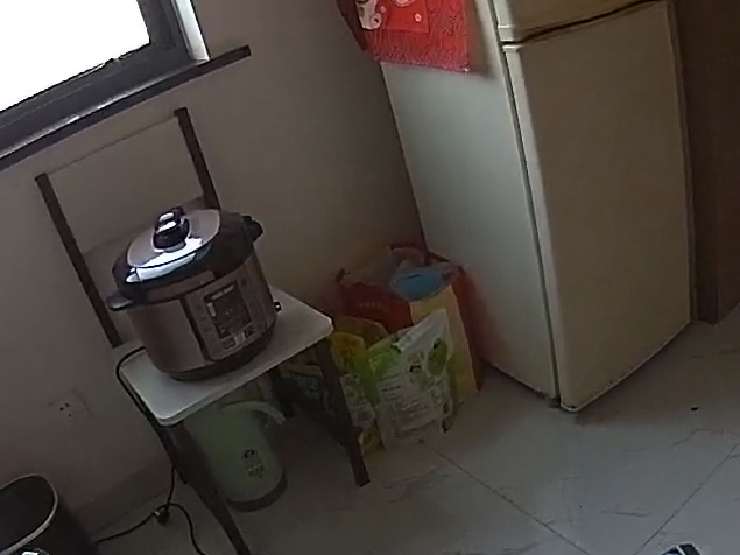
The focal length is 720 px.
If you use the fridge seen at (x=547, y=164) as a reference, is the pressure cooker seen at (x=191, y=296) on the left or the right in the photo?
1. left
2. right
1
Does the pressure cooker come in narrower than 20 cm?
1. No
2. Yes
1
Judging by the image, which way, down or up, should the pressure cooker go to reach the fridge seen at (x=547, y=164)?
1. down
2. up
2
